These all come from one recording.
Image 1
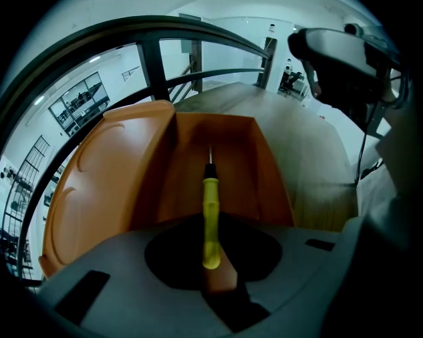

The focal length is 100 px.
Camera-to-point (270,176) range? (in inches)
3.9

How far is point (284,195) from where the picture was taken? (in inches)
3.0

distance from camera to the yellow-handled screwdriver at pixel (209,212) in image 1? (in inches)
4.1

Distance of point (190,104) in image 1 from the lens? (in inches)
10.3

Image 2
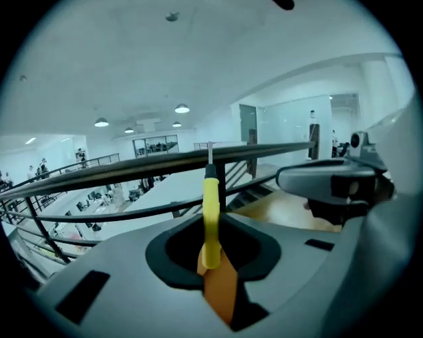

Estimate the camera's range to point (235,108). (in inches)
117.4

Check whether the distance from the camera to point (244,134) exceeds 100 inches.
yes

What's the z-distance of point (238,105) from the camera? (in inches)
117.9

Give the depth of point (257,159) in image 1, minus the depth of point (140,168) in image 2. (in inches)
-6.4

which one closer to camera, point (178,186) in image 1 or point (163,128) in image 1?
point (163,128) in image 1

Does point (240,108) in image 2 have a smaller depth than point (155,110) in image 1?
no

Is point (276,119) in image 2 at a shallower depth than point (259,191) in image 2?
no

